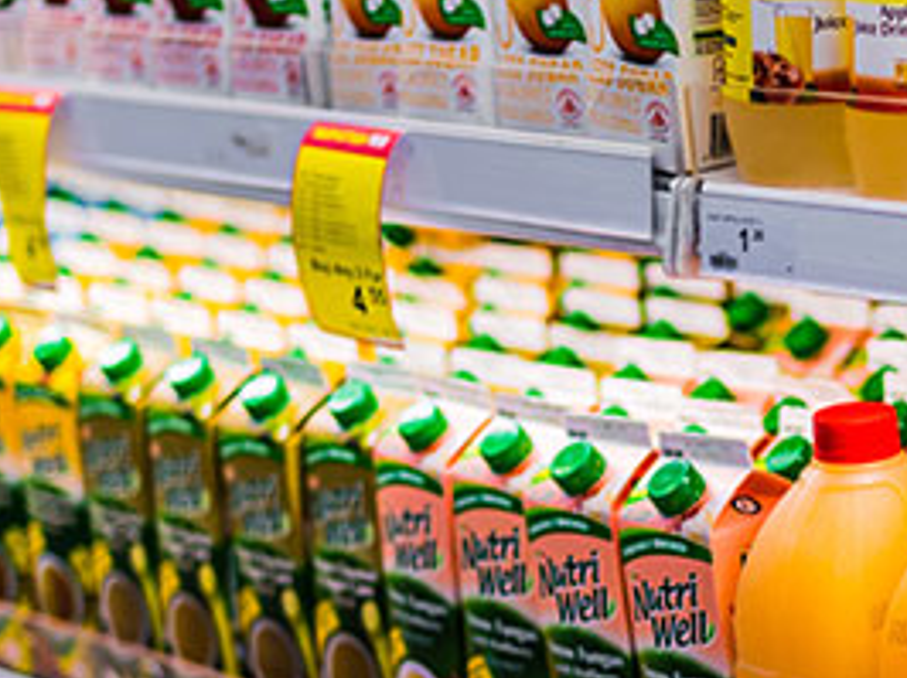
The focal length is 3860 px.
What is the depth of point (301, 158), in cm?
194.7
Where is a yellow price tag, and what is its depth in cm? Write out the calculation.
Position in the image: (342, 229)
Opposite edges: (335, 127), (352, 335)
Size in the image = √((352 − 335)² + (335 − 127)²) = 209 px
Physical size ≈ 10.4 cm
Depth = focal length × physical size ÷ size in the image = 3860 × 10.4 ÷ 209 = 192.1 cm
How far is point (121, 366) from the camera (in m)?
2.307
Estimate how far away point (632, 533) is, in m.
1.933
